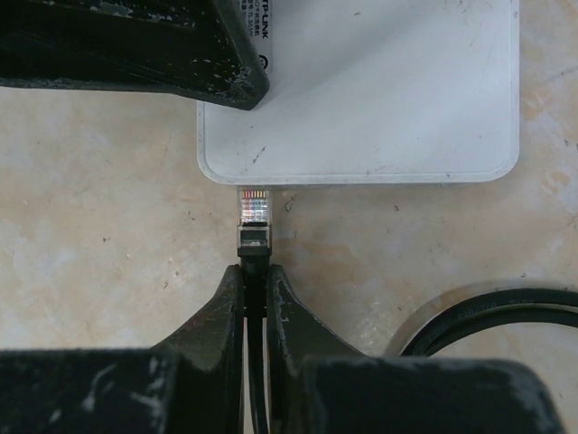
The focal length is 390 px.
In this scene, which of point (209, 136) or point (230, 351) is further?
point (209, 136)

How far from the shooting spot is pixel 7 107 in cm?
15.5

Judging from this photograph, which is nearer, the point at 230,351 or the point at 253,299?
the point at 230,351

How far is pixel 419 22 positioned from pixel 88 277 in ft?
0.503

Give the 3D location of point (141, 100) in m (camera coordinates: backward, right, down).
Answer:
(-0.153, -0.059, -0.046)

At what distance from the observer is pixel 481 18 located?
125 mm

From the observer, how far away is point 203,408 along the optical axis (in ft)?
0.151

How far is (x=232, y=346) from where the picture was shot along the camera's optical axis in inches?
2.97

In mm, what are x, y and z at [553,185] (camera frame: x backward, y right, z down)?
(-147, 97, -11)

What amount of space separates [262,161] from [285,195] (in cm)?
2.6

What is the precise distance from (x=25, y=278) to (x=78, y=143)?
60mm

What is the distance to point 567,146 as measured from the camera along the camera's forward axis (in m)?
0.147

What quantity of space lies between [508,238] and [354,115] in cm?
7.6

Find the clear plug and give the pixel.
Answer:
(252, 209)

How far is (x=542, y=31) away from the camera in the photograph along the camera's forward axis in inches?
5.76

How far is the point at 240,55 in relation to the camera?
0.339 feet

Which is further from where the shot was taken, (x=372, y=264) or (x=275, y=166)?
(x=372, y=264)

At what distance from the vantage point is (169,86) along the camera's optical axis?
0.352 ft
